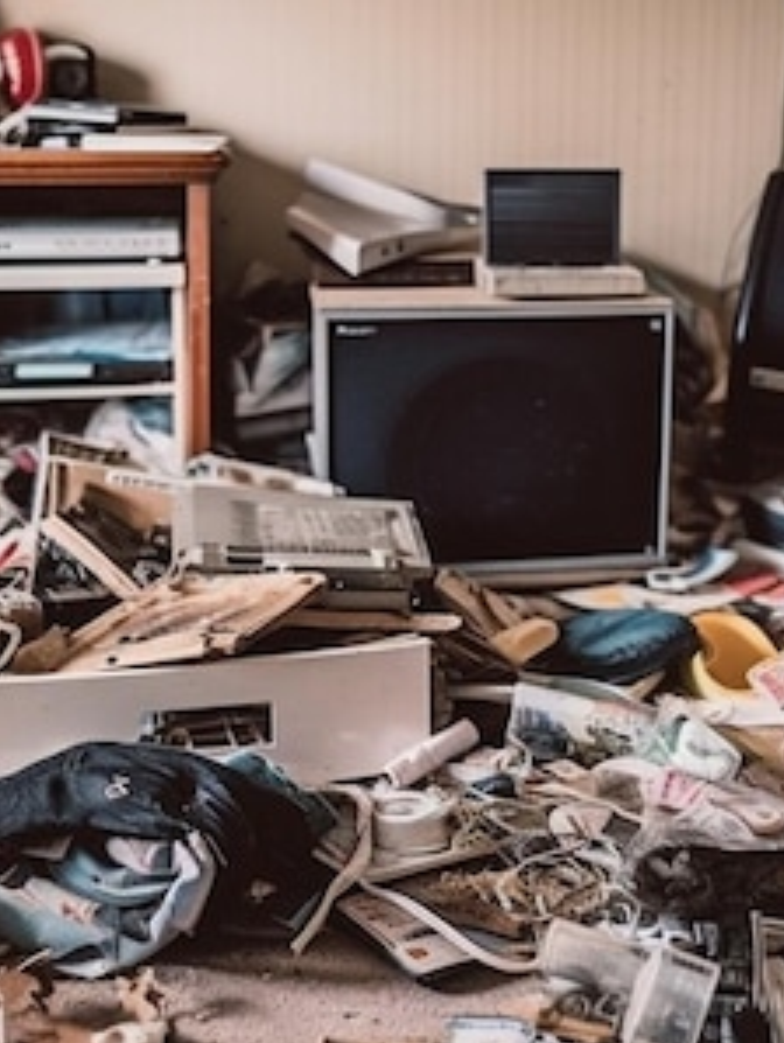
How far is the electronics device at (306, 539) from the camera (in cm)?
257.9
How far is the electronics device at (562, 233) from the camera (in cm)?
306.2
